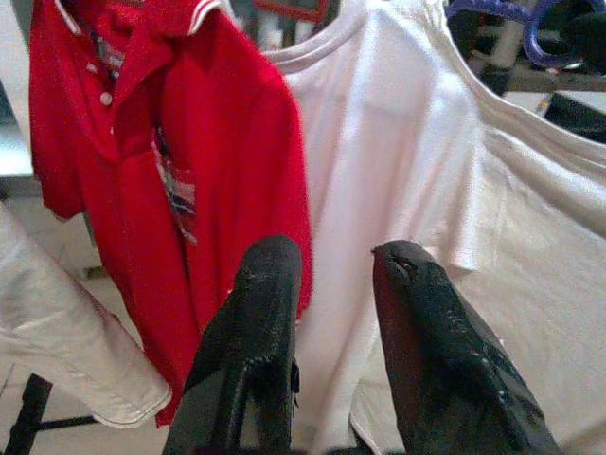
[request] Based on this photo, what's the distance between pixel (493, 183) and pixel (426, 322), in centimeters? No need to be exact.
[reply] approximately 31 centimeters
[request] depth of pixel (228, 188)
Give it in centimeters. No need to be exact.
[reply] approximately 30 centimeters
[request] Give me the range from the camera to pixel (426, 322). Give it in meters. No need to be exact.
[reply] approximately 0.07 meters
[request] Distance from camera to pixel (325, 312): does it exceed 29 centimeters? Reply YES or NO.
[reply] YES
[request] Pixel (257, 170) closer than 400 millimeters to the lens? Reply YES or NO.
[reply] YES
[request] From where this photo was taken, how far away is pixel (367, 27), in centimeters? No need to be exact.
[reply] approximately 29 centimeters
